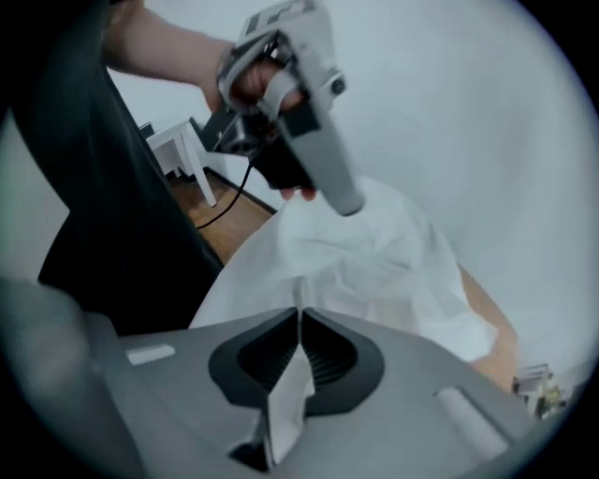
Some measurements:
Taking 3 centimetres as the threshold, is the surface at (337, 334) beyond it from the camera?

Yes.

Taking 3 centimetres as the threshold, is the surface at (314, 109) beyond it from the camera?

Yes.

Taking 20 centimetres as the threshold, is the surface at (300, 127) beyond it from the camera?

No.

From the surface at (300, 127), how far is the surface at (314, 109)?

Approx. 1.4 centimetres.

